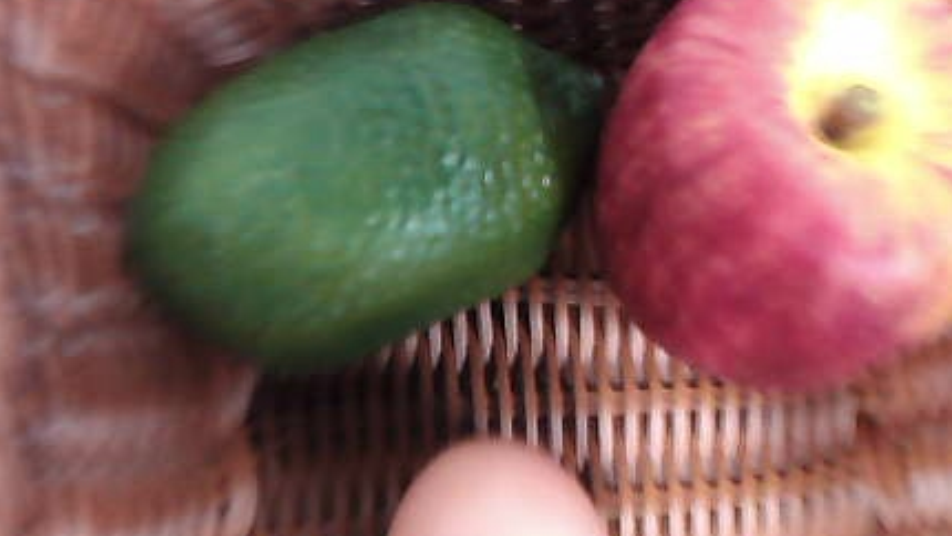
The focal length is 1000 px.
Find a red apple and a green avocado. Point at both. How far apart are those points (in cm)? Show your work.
Red apple: pixel (820, 176), depth ≈ 14.4 cm
Green avocado: pixel (364, 187), depth ≈ 15.3 cm
Gap across the image ≈ 6.7 cm
Depth gap = 15.3 - 14.4 = 0.9 cm
Straight-line distance = √(gap across the image² + depth gap²) = √(6.7² + 0.9²) = 6.8 cm
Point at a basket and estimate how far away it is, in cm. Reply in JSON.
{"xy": [147, 501], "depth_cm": 17.4}
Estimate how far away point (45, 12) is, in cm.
16.2
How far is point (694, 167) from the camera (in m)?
0.146
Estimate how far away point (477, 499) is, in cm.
17.1
